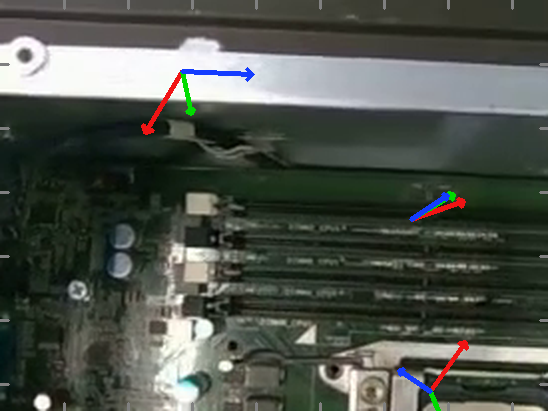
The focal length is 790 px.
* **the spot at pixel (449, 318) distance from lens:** 0.242 m
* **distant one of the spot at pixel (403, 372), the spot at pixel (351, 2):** the spot at pixel (403, 372)
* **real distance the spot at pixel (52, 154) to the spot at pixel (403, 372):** 0.120 m
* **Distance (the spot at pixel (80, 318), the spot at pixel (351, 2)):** 0.183 m
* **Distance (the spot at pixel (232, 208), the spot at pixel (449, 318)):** 0.076 m
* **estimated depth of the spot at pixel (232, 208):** 0.249 m
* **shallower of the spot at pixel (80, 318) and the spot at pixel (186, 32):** the spot at pixel (186, 32)
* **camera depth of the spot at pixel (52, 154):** 0.232 m
